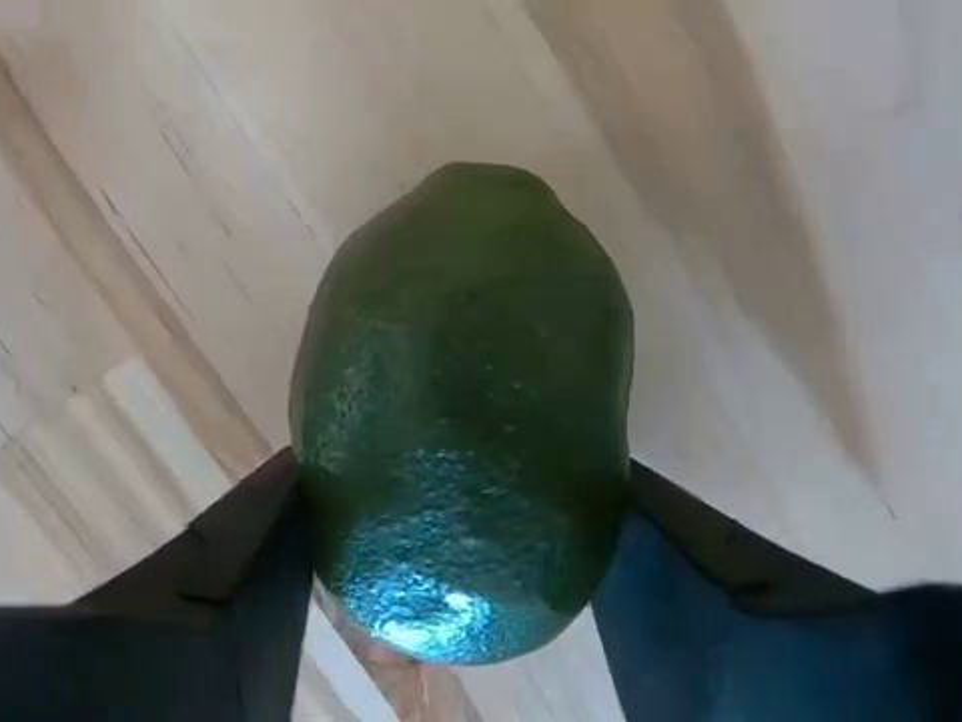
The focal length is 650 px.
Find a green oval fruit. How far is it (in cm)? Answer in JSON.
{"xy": [461, 410], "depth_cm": 7.7}
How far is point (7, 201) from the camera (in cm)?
11.5
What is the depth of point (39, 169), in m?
0.114
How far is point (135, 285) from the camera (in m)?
0.117
